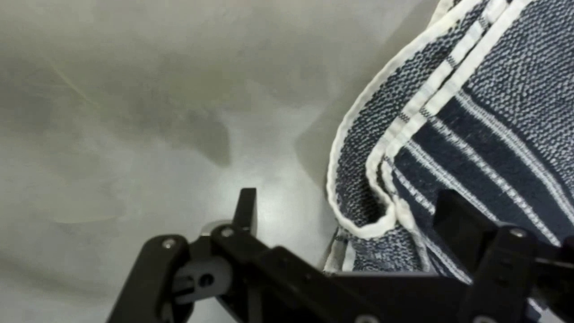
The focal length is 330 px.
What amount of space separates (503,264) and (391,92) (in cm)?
12.2

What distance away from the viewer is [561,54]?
191 millimetres

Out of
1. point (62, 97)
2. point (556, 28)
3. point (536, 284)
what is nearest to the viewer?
point (536, 284)

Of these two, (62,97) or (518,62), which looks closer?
(62,97)

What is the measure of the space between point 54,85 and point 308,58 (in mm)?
132

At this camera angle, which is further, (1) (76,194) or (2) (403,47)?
(2) (403,47)

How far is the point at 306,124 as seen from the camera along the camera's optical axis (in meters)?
0.200

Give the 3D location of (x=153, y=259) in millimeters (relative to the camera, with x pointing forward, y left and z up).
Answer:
(99, 40, -29)

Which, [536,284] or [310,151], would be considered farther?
[310,151]

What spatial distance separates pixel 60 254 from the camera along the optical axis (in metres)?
0.186

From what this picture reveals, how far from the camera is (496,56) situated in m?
0.186

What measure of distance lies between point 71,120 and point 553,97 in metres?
0.270

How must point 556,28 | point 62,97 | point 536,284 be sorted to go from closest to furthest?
point 536,284 → point 62,97 → point 556,28

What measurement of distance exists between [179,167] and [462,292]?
152 mm

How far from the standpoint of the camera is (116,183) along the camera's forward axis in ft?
0.599

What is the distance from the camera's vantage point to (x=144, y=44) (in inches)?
6.60

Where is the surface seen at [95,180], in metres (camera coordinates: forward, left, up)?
(0.179, 0.104, -0.009)

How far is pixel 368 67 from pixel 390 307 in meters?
0.153

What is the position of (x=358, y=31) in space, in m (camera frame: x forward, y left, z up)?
(0.194, -0.042, 0.078)

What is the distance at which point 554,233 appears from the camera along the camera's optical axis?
8.48 inches

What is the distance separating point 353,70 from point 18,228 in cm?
20.6

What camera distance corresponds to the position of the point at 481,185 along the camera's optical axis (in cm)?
19.8

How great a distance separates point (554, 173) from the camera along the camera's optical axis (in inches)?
7.98
